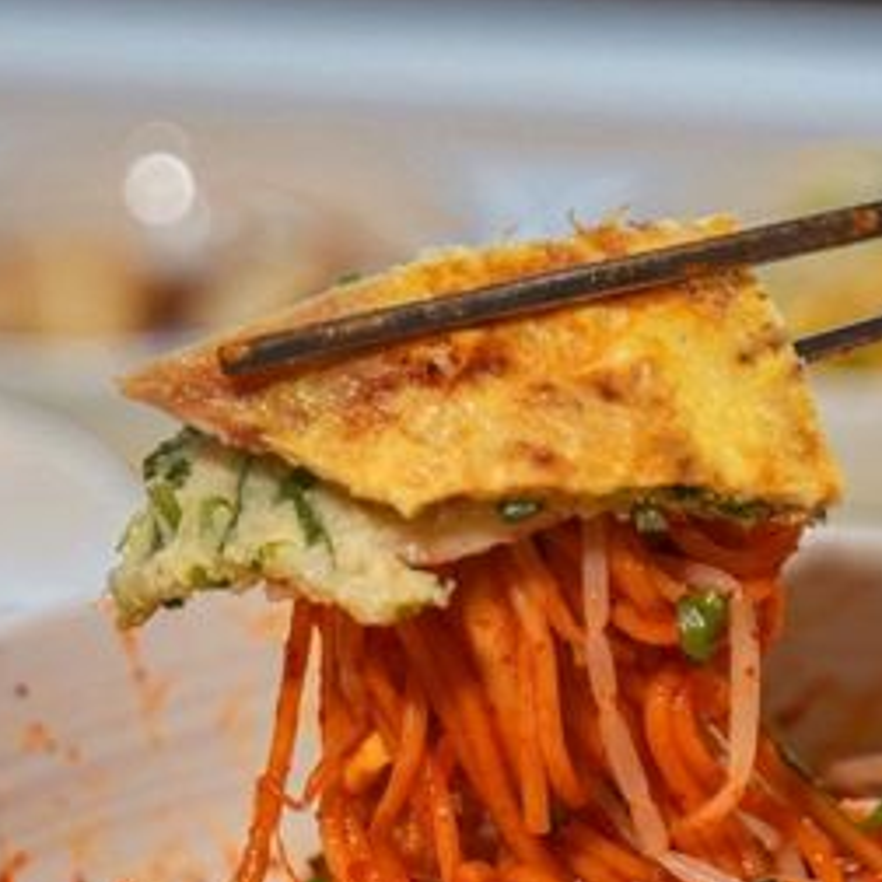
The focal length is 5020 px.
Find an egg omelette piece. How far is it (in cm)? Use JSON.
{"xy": [533, 393], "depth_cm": 48.4}
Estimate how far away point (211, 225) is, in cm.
89.8
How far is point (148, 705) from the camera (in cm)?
55.1
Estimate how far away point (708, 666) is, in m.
0.512
